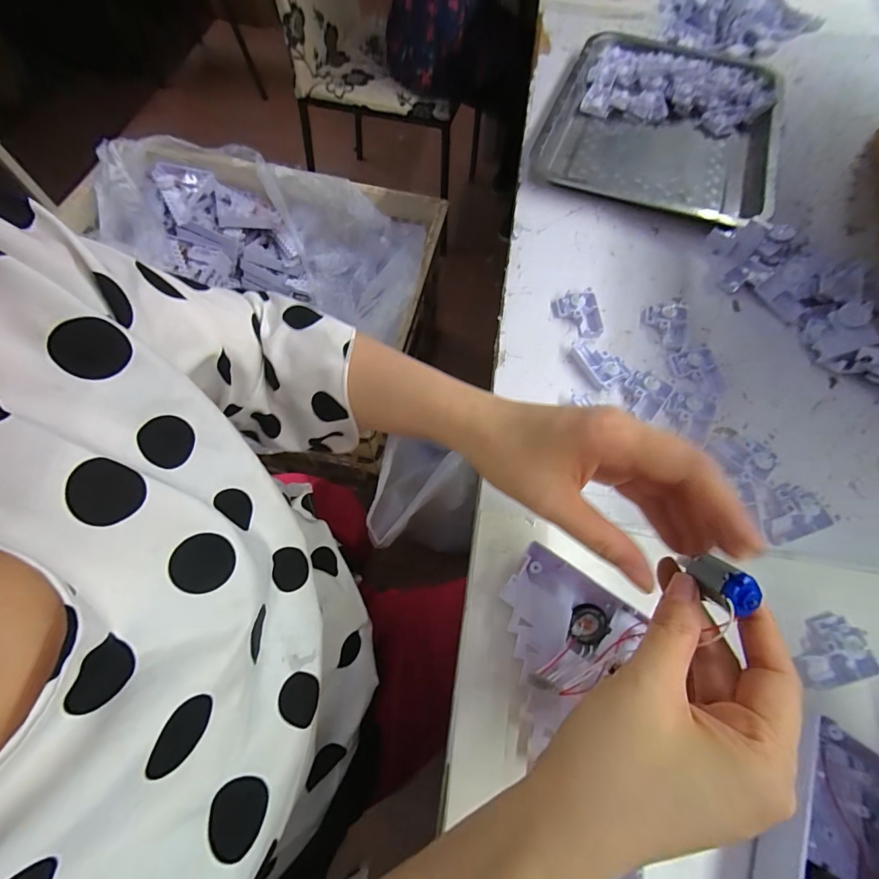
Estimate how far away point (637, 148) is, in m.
0.48
